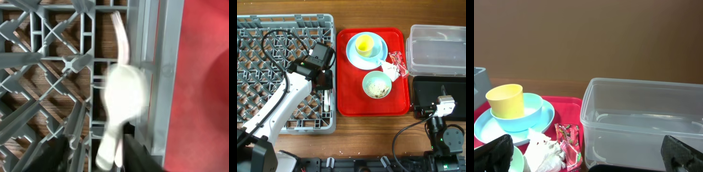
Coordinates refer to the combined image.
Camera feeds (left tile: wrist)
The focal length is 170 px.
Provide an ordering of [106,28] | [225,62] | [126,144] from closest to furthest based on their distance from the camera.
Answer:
[126,144], [106,28], [225,62]

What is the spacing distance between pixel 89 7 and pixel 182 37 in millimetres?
106

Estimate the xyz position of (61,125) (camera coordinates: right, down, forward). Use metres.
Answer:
(-0.063, 0.047, 0.193)

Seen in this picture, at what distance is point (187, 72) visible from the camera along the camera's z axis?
20.1cm

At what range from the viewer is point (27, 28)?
0.173 metres

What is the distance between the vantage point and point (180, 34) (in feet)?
0.627

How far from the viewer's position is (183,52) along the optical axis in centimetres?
19.6

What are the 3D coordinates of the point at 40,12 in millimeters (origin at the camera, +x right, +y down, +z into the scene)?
(-77, -76, 165)

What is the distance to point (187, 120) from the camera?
8.44 inches

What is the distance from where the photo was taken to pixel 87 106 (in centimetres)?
18.5

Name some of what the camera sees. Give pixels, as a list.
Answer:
- blurred white spoon [126, 93]

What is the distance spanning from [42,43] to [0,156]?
0.154 metres

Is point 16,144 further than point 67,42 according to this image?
Yes

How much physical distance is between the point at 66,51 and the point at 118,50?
5.7 cm

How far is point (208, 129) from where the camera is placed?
220mm

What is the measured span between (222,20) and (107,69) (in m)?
0.136

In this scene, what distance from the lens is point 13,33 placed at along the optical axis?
171mm

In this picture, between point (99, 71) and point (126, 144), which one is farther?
point (99, 71)
